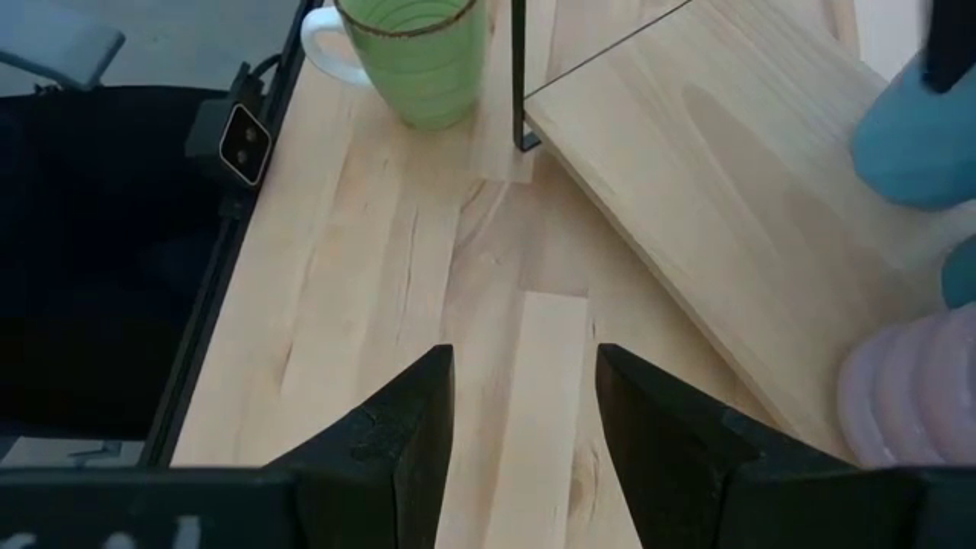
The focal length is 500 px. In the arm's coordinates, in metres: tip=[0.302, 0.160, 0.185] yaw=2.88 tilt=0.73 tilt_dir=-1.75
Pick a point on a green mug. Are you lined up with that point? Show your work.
Green mug: pixel (418, 37)
Spot straight below the gripper: (527, 426)
Error right in the picture: about -0.055 m
Error up in the picture: about 0.198 m
Picture right, in the arm's axes = (cos(yaw), sin(yaw)) = (cos(2.88), sin(2.88)) = (-0.966, 0.259)
Picture up, in the arm's axes = (-sin(yaw), cos(yaw)) = (-0.259, -0.966)
Move = error right * picture right + error up * picture up = -0.055 * (-0.966, 0.259) + 0.198 * (-0.259, -0.966) = (0.002, -0.206) m
Target = tip + move = (0.302, 0.160) + (0.002, -0.206) = (0.304, -0.046) m
Distance to move = sqrt(0.002^2 + (-0.206)^2) = 0.206 m
Lined up (within 0.02 m)? 0.206 >= 0.02, so no
